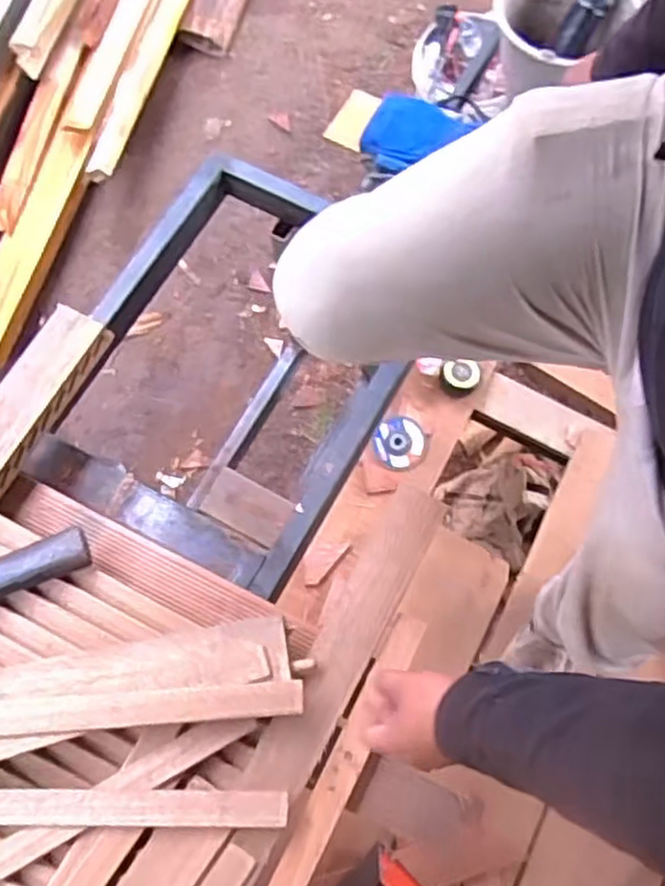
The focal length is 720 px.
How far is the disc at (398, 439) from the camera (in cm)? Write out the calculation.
Edge pixels: (370, 443), (427, 443)
Real span ≈ 10.3 cm
Apparent span = 427 − 370 = 57 px
Depth = focal length × real span / apparent span = 720 × 10.3 / 57 = 130.1 cm
